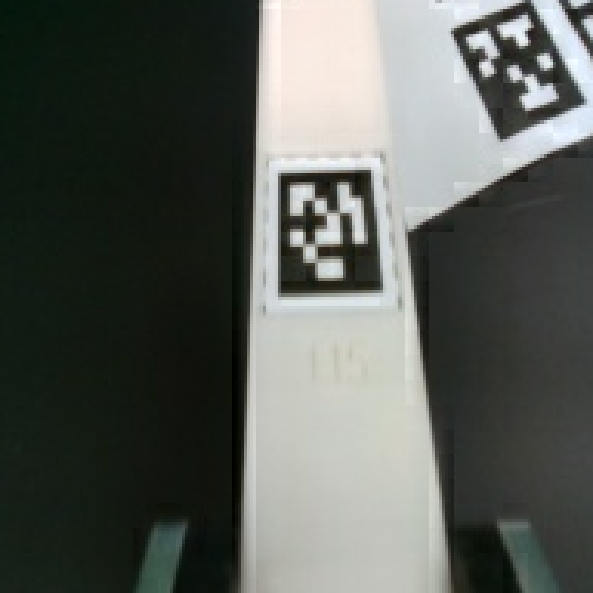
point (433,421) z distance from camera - 18.1 centimetres
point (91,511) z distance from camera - 17.7 centimetres
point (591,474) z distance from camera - 17.1 centimetres
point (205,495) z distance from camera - 17.7 centimetres
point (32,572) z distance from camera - 17.1 centimetres
